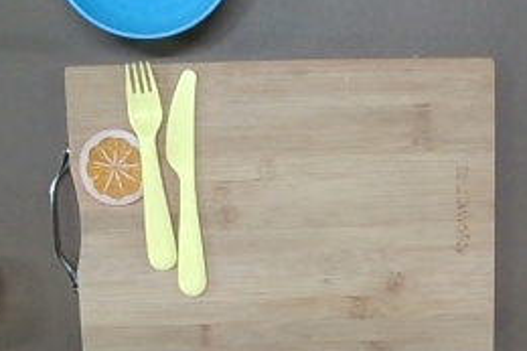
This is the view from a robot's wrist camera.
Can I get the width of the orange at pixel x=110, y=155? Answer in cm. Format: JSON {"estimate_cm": 4.5}
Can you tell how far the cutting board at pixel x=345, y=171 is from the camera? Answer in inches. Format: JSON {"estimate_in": 23.9}
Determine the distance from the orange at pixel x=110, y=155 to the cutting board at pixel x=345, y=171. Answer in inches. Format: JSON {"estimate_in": 7.0}
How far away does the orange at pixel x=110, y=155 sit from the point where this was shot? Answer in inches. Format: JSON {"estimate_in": 23.4}
